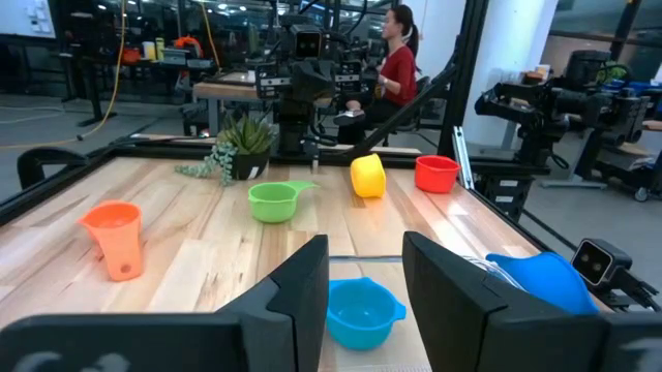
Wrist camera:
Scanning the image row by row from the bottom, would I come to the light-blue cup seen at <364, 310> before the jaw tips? Yes
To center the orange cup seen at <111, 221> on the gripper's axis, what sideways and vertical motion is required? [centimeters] Left: 29.3 cm, down: 12.6 cm
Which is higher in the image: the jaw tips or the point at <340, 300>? The jaw tips
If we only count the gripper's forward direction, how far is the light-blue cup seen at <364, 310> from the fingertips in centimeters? Roughly 16.6 cm
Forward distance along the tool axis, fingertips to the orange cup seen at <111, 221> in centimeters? Roughly 28.3 cm
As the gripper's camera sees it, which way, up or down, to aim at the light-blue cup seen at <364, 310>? Down
